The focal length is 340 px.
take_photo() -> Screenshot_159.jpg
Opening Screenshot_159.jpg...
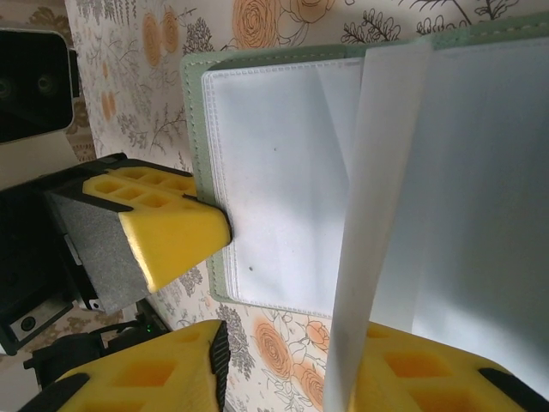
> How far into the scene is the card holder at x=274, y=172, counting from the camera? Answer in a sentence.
It's 12.2 centimeters away.
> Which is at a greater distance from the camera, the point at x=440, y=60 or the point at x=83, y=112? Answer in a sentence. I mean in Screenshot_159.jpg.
The farther one is the point at x=83, y=112.
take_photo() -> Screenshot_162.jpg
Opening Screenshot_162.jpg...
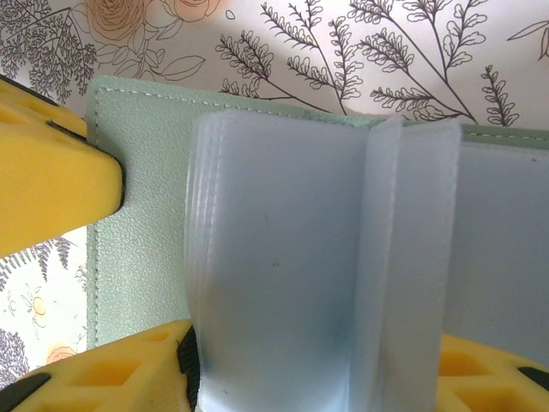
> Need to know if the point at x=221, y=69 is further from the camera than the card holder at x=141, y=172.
yes
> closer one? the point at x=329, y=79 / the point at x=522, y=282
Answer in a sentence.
Pretty sure it's the point at x=522, y=282.
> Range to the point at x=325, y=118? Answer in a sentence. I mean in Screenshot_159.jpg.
The depth is 10.8 centimeters.
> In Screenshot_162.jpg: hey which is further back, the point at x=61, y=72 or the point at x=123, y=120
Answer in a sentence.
The point at x=61, y=72, it's more distant.
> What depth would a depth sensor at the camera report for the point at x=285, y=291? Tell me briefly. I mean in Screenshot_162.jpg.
Roughly 8.3 centimeters from the viewpoint.
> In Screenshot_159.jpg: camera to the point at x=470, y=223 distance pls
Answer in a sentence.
I'd say 9.9 centimeters.
